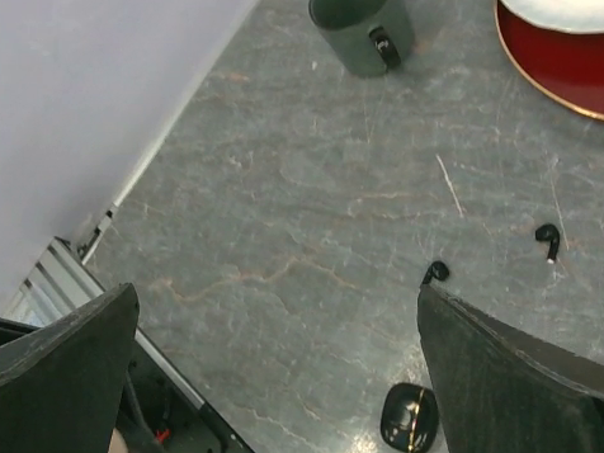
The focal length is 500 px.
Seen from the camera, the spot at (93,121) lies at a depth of 66 cm.
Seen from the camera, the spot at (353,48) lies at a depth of 50 cm.
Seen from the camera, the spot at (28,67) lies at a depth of 57 cm.
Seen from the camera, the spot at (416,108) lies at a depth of 51 cm.
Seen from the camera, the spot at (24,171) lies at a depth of 63 cm.
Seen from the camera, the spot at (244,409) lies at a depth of 48 cm.
